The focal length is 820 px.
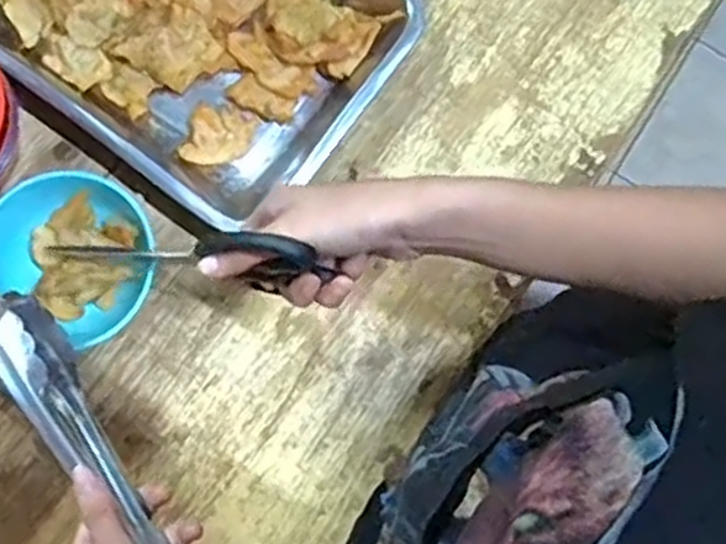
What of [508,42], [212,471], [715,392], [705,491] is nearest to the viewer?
[705,491]

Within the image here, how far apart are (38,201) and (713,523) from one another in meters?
0.416

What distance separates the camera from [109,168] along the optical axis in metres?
0.558

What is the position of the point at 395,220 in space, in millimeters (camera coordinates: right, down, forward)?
(15, -26, 407)

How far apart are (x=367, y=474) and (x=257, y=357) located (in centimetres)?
10.4

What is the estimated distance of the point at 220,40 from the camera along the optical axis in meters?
0.577

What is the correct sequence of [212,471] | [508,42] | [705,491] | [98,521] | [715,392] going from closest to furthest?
1. [705,491]
2. [715,392]
3. [98,521]
4. [212,471]
5. [508,42]

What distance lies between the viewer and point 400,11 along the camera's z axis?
570 millimetres

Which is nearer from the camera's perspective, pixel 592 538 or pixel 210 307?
pixel 592 538

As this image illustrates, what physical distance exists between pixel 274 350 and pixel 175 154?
153mm

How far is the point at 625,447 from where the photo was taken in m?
0.343

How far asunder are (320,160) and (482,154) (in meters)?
0.117

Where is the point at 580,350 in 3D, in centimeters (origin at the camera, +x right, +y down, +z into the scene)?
(11.3, 4.0, 45.5)

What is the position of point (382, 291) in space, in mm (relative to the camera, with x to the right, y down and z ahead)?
(12, 13, 578)

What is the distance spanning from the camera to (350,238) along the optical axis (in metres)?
0.411

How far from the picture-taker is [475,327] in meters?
0.581

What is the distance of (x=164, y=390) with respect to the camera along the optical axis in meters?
0.547

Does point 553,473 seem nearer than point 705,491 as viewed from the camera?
No

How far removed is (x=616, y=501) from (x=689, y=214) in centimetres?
14.4

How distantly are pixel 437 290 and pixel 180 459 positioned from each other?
0.207m

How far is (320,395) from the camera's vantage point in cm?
56.0

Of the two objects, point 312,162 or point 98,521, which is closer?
point 98,521

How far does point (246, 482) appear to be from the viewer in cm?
54.2
